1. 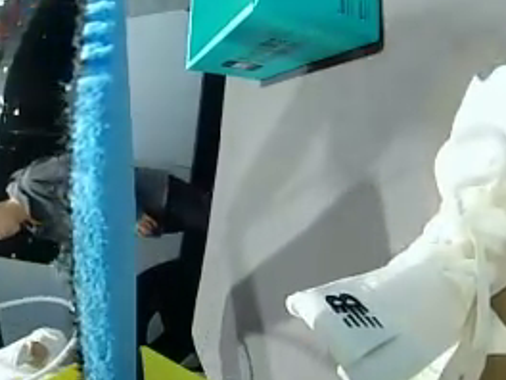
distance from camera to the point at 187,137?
268.6cm
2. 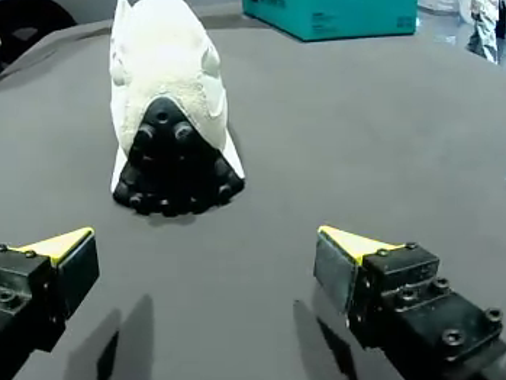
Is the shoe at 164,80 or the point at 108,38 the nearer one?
The shoe at 164,80
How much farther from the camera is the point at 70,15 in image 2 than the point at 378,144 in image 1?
154.9cm
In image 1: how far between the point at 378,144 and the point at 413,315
26.9cm
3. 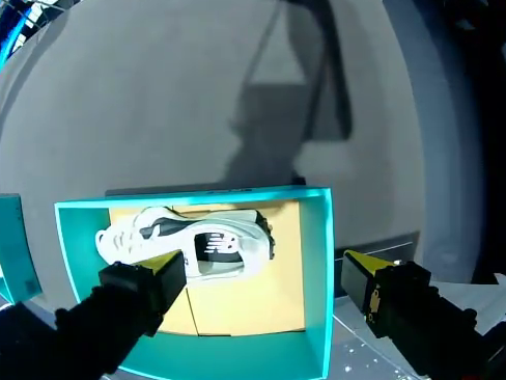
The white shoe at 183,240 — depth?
25.8cm
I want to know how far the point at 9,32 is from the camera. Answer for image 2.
177.5cm
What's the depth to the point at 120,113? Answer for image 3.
35.0cm
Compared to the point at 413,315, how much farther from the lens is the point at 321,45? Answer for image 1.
28.8cm
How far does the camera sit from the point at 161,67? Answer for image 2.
14.1cm
